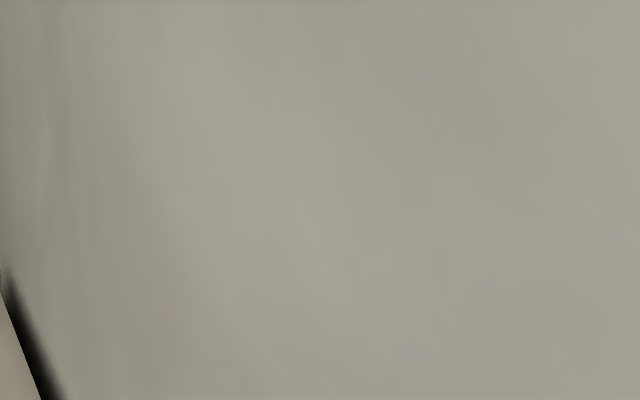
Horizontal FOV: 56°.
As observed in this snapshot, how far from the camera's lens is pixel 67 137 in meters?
0.602

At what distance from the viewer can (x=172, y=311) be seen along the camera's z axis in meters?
0.408

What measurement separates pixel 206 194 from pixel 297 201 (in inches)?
3.74

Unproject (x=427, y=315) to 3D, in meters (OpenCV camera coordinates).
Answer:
(0.036, 0.038, 0.203)

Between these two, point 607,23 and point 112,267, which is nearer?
point 607,23

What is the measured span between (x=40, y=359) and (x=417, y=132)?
2.886 feet

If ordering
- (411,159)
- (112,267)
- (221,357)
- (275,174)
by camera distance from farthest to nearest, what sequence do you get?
(112,267), (221,357), (275,174), (411,159)

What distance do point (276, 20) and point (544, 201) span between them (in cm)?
14.8

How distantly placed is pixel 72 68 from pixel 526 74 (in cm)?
49.2

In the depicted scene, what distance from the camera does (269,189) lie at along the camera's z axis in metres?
0.281

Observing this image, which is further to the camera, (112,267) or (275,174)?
(112,267)

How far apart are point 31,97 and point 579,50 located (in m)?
0.722

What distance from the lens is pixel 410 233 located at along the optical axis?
0.205 meters

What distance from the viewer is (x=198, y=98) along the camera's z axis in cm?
33.4

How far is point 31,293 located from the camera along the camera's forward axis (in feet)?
2.977

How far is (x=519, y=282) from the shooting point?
6.70 inches

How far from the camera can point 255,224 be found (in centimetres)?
29.6

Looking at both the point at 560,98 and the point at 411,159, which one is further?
the point at 411,159

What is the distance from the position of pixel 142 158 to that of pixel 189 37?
0.389 ft

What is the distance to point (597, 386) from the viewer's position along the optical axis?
0.154 m

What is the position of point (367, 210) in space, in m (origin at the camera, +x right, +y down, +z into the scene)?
(0.017, 0.004, 0.223)

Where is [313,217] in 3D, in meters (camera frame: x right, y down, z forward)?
(-0.003, 0.007, 0.253)

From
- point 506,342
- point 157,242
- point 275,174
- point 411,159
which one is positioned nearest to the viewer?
point 506,342
